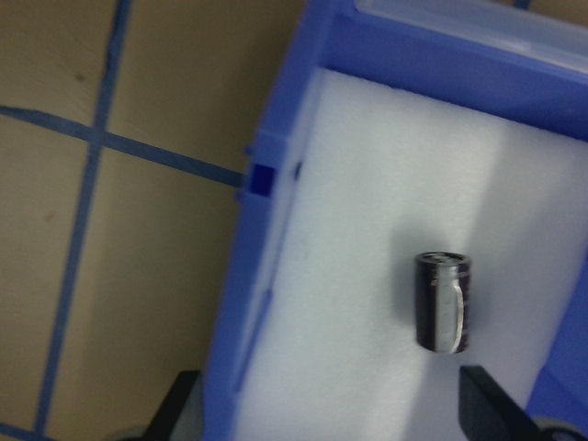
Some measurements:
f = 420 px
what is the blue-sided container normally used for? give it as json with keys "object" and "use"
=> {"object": "blue-sided bin", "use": "holding or storing items"}
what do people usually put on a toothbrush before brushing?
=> toothpaste
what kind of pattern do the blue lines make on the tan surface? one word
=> grid
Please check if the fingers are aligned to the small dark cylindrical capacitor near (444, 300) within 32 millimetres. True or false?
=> false
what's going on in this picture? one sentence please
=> a small dark cylinder with a light stripe sits on the white bottom of a blue-sided bin, which is on a tan surface with blue lines, and dark gripper tips show at the bottom edge.
